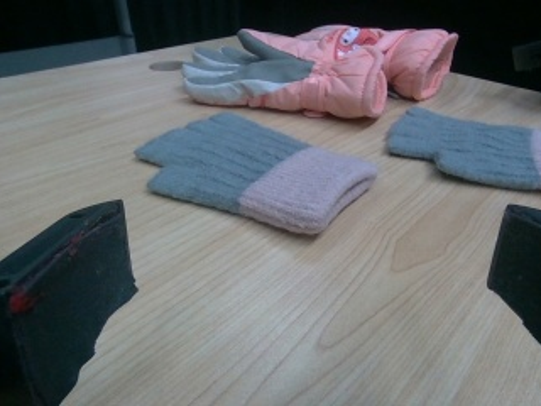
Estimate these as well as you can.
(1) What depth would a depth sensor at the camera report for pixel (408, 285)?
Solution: 171 millimetres
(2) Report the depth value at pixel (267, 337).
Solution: 148 millimetres
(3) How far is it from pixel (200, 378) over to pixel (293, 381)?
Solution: 34 millimetres
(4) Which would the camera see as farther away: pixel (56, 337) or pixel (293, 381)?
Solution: Pixel (293, 381)
